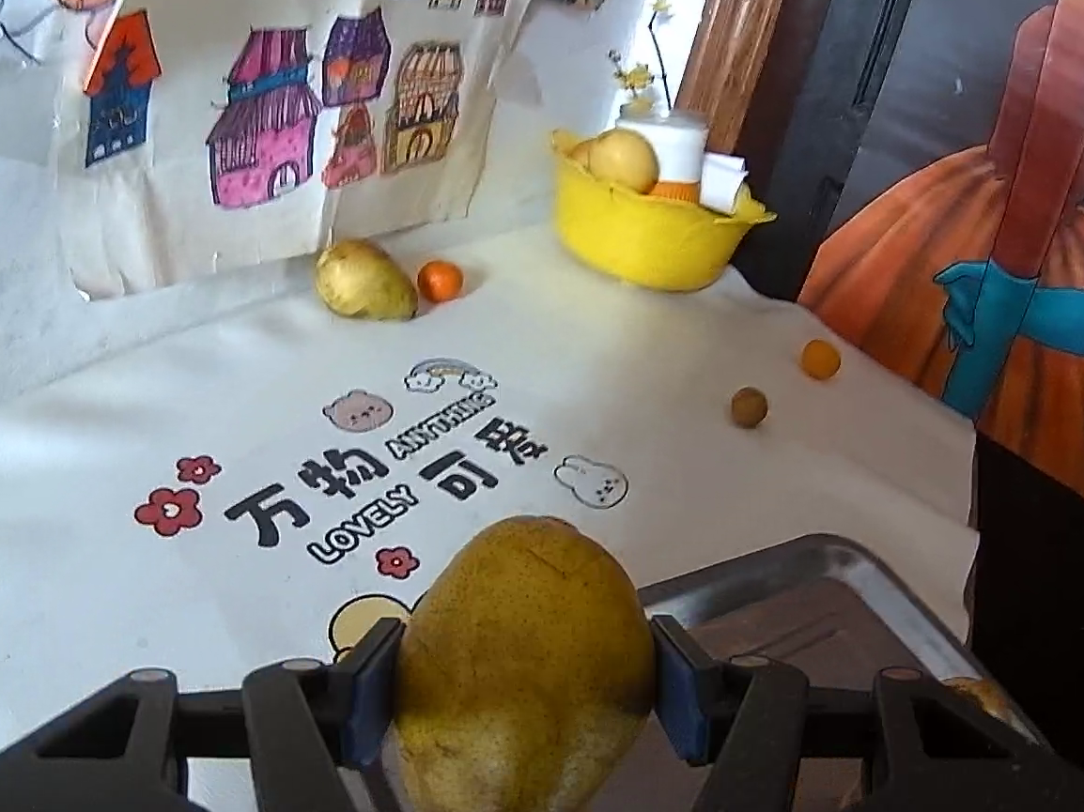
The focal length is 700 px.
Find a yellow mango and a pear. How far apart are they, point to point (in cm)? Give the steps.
Yellow mango: at (528, 659), depth ≈ 11.6 cm
Pear: at (363, 281), depth ≈ 41.9 cm
Gap in the image plane ≈ 17.9 cm
Depth gap = 41.9 - 11.6 = 30.3 cm
Distance = sqrt(gap in the image plane^2 + depth gap^2) = sqrt(17.9^2 + 30.3^2) = 35.2 cm
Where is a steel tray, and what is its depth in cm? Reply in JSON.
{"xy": [819, 565], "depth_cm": 34.7}
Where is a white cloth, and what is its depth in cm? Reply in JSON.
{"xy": [49, 528], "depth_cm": 25.0}
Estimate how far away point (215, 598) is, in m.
0.254
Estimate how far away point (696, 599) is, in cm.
30.3
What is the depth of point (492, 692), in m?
0.113
